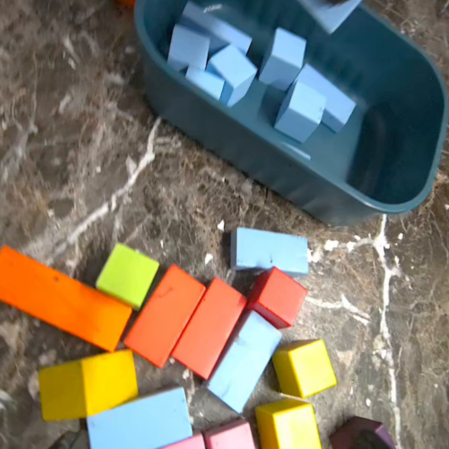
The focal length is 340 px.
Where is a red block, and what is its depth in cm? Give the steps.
Position in the image: (276, 296)
Opposite edges: (263, 317), (291, 278)
Apparent span = √((291 - 263)² + (317 - 278)²) = 48 px
Physical span ≈ 3.2 cm
Distance = focal length · physical span / apparent span = 340 · 3.2 / 48 = 22.7 cm
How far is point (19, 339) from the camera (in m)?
0.21
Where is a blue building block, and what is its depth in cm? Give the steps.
Position in the image: (256, 338)
Opposite edges: (222, 400), (265, 320)
Apparent span = √((265 - 222)² + (400 - 320)²) = 91 px
Physical span ≈ 5.9 cm
Distance = focal length · physical span / apparent span = 340 · 5.9 / 91 = 22.0 cm
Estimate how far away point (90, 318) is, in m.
0.21
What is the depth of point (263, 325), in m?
0.24
